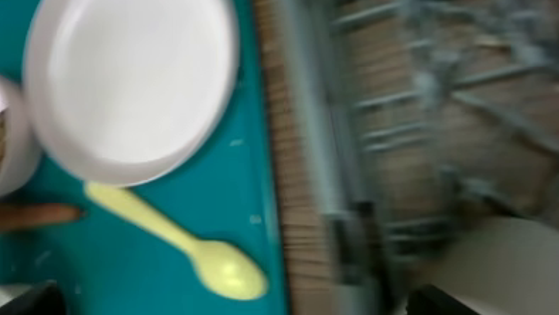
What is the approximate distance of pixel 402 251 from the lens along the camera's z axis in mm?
267

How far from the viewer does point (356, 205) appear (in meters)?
0.21

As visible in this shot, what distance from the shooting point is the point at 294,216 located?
0.999 feet

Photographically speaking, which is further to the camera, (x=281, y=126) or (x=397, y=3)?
(x=281, y=126)

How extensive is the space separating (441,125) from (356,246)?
4.16 inches

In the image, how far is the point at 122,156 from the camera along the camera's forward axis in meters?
0.34

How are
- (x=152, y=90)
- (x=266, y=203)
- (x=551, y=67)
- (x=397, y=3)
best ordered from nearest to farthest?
(x=551, y=67), (x=397, y=3), (x=266, y=203), (x=152, y=90)

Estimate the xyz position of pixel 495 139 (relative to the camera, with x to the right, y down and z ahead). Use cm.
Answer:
(11.4, -1.0, 25.7)

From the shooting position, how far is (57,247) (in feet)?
1.20

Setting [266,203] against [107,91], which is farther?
[107,91]

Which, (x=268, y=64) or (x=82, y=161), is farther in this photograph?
(x=82, y=161)

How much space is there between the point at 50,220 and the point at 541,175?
0.33 meters

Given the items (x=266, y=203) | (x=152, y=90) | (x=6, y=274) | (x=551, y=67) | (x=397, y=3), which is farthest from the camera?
(x=6, y=274)

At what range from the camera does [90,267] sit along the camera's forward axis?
0.35 meters

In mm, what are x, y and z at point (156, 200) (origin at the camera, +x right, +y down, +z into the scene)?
(-91, 32, 335)

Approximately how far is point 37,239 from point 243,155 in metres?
0.20

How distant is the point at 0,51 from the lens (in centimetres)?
39.1

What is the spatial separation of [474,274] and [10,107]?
0.32m

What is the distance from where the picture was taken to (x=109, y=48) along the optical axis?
1.139 feet

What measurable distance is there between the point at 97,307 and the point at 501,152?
0.988 feet

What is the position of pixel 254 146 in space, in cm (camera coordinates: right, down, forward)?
(-1.7, -0.7, 30.8)

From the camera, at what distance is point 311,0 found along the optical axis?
8.35 inches

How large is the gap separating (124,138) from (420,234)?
8.57 inches
